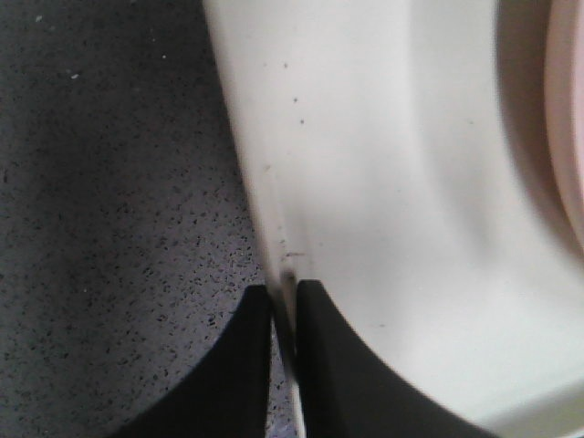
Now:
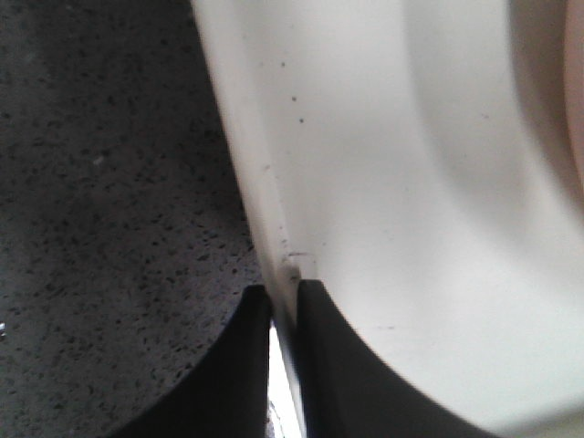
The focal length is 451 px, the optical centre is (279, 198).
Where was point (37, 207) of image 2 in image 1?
[35, 105]
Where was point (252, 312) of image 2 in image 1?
on the gripper
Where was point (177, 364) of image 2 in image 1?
[117, 207]
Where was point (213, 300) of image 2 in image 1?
[142, 166]
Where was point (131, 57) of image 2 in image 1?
[99, 23]
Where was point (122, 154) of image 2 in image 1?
[90, 76]
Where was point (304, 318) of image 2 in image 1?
on the gripper
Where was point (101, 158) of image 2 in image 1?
[77, 78]
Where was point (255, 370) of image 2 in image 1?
on the gripper
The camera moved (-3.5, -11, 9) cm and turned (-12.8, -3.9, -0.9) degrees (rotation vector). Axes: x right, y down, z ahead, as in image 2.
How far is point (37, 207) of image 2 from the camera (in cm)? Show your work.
Same point in image 1: (35, 105)
Lens distortion: small
Corrected for the turn = (35, 105) rotated by (12.8, 3.9, 0.9) degrees = (59, -6)
Parallax in y = -6 - 207 = -213 px
Pixels from centre = -6 - 198 = -204 px
Depth = (focal length * move down - pixels from centre * move ahead) / parallax = (451 * (-11) - (-204) * 9) / (-213) = (-4961 - (-1836)) / (-213) = -3125 / (-213) = 14.7 cm
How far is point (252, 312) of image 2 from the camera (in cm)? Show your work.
Same point in image 1: it moves with the camera, so can't triangulate
Estimated depth: about 9.7 cm
